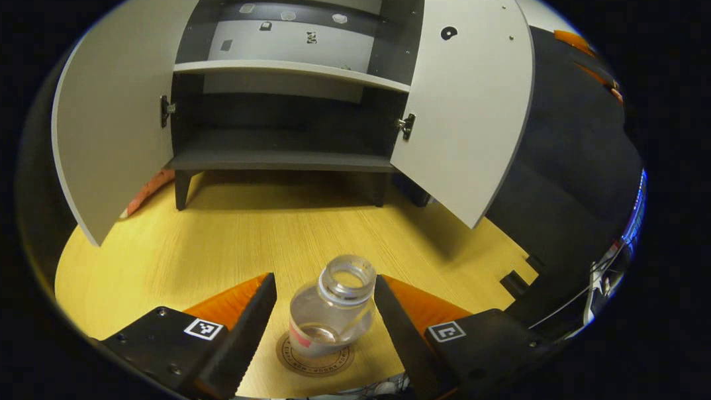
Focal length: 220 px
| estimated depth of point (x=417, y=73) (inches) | 12.8 |
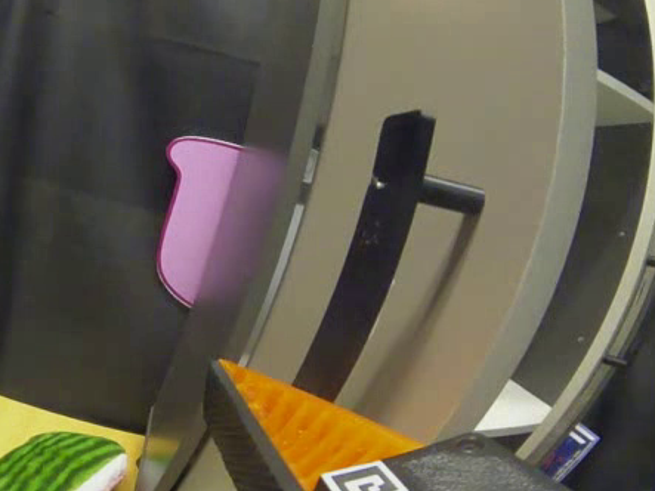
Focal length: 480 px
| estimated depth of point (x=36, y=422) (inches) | 26.0 |
